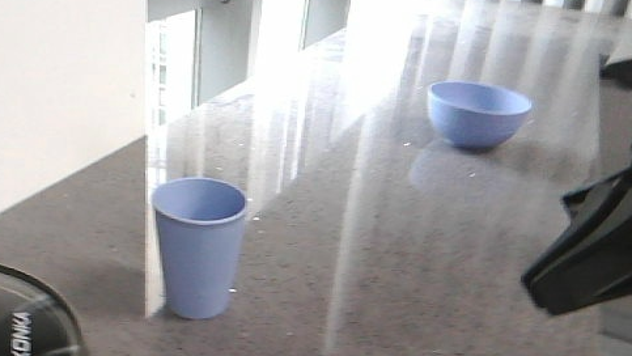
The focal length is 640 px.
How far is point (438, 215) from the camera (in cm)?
78.2
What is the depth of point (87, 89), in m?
0.784
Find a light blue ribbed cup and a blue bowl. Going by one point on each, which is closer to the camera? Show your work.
Light blue ribbed cup: at (203, 266), depth ≈ 53.9 cm
Blue bowl: at (474, 115), depth ≈ 94.3 cm
Compare the depths: 53.9 < 94.3
Closer: light blue ribbed cup
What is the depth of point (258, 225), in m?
0.725
